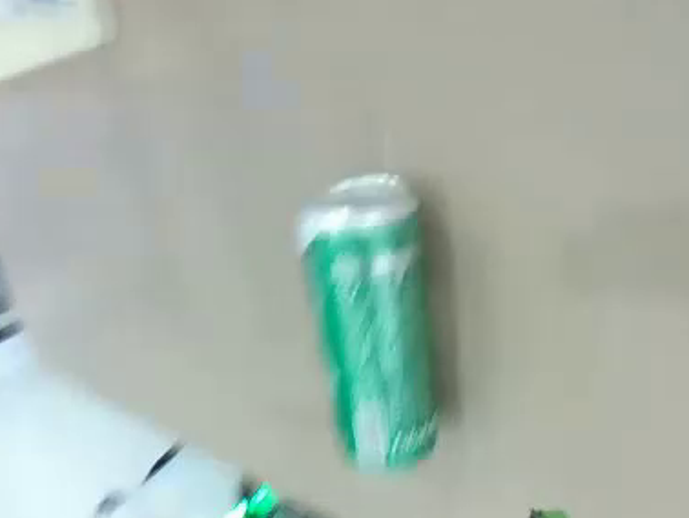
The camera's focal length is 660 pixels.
> Give me the direct distance from point (x=121, y=170) to point (x=332, y=495). In centimetres, please. Leave out the unit.
25.7
> Camera distance of point (x=564, y=101)? In centimetres, please. Leave out the unit.
21.8
> Quick one: depth of point (x=414, y=137)? In centimetres, please. Leave out the unit.
26.6
> Depth to point (x=179, y=163), please. In centimetres, please. Leave out the unit.
37.6
> Guess how far point (x=332, y=495) is from the lens. In centimetres, please. Leave out the unit.
41.5
> the depth at point (x=121, y=170)? In centimetres, please. Leave out the unit.
42.3
> Estimate the distance that separates point (x=179, y=163) and point (x=414, y=137). In centimetres, please. Leave out the unit.
16.6
> I'm wondering how far point (x=518, y=134) is from point (x=474, y=196). In centimetres, please. Leave out the unit.
3.4
